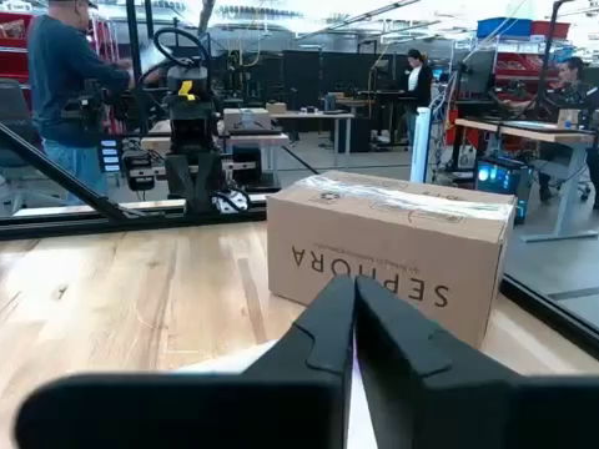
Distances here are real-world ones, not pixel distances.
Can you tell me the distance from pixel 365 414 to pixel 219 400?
1.028ft

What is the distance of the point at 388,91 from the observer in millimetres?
4703

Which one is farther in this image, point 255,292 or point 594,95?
point 594,95

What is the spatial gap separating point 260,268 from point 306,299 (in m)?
0.120

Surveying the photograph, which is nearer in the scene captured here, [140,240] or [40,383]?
[40,383]

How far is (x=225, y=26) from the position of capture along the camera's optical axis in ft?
14.345

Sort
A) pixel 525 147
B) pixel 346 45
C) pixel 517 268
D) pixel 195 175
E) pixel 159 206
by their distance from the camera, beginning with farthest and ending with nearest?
pixel 346 45 → pixel 525 147 → pixel 517 268 → pixel 159 206 → pixel 195 175

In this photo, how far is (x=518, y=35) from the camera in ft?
12.719

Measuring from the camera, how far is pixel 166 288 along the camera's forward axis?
0.521 metres

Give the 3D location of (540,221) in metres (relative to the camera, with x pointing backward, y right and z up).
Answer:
(-3.508, 2.151, 0.029)

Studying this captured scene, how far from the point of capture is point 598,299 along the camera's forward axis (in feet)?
7.599

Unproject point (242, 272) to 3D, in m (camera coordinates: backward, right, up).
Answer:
(-0.560, -0.077, -0.065)

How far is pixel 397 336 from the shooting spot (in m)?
0.070

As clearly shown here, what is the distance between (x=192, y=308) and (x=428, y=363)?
446 millimetres

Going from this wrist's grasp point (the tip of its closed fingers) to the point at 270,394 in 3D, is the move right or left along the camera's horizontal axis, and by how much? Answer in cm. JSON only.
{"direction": "left", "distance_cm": 1.8}

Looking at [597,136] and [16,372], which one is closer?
[16,372]

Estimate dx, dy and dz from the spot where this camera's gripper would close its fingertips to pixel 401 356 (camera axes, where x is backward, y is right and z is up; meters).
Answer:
(0.044, 0.001, -0.004)

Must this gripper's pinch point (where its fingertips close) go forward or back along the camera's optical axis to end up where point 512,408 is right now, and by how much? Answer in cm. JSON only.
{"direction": "back", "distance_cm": 7.3}

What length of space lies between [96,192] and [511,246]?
3.070 metres

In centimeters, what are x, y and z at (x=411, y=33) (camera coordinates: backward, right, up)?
(-462.6, 129.7, 222.5)

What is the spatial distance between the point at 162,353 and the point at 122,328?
2.73 inches

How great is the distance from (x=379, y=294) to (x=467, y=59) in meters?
4.231

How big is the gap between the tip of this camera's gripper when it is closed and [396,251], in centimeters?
29.4

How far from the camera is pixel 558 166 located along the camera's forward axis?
3.202 metres

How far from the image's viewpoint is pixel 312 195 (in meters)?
0.467

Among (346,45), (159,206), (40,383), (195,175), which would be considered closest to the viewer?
(40,383)

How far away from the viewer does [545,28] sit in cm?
383.3
